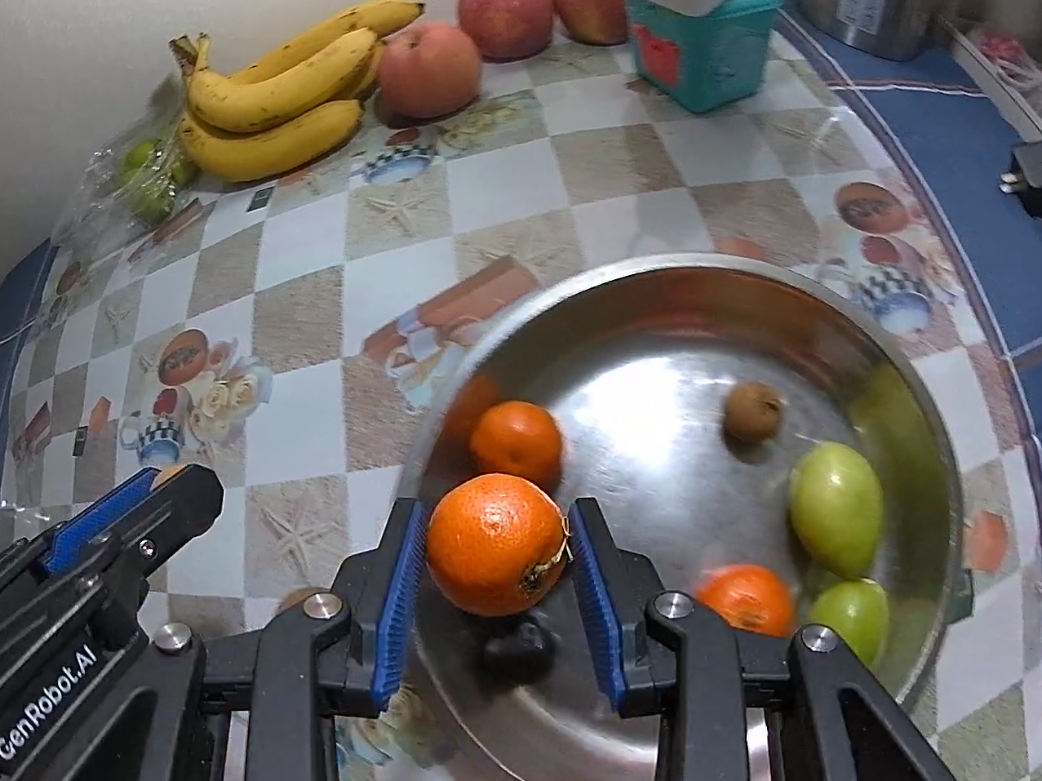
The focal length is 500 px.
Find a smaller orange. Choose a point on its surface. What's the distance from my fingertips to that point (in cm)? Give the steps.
Where the fingertips would meet: pixel (494, 522), depth ≈ 12.9 cm
Smaller orange: pixel (517, 436), depth ≈ 18.8 cm
Ahead = object depth - fingertip depth = 18.8 - 12.9 = 5.9 cm
Right of the fingertips ≈ 0.9 cm
Down from the fingertips ≈ -1.7 cm
Distance = √(ahead² + right² + down²) = √(5.9² + 0.9² + (-1.7)²) = 6.2 cm
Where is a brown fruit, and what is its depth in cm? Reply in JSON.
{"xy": [753, 410], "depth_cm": 17.8}
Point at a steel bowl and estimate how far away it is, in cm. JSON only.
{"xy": [636, 351], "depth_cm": 21.6}
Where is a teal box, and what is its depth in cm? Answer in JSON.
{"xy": [707, 60], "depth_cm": 22.4}
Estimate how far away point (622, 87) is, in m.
0.286
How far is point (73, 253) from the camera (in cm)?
41.7
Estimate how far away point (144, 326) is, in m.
0.317
